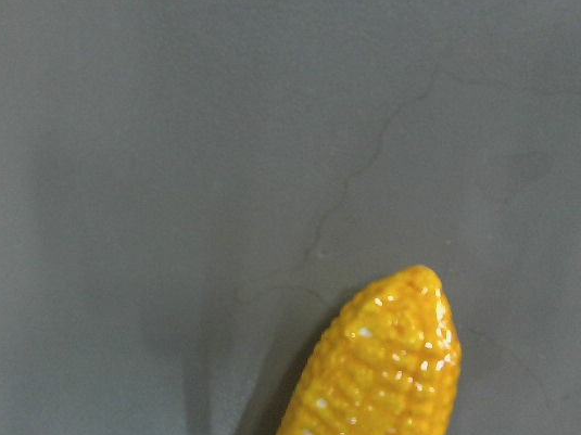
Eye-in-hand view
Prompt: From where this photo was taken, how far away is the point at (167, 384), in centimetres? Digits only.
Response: 15.2

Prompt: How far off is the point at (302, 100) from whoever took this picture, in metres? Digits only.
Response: 0.133

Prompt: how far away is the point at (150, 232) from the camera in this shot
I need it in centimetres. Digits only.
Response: 14.0

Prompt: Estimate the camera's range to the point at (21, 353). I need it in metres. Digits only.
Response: 0.147

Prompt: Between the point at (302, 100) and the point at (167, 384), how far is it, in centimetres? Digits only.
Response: 9.3

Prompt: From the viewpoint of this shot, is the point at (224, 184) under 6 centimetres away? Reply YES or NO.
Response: NO

